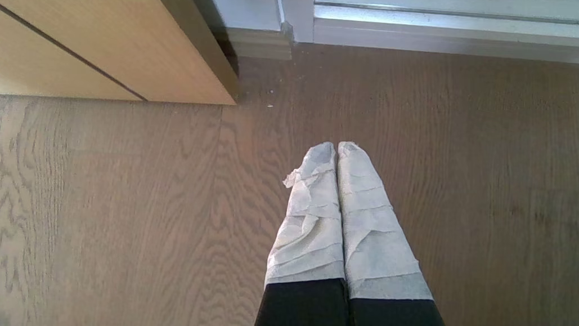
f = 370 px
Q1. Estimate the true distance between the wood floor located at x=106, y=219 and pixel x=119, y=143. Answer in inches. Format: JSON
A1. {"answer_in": 5.1}

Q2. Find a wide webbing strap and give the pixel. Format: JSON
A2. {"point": null}

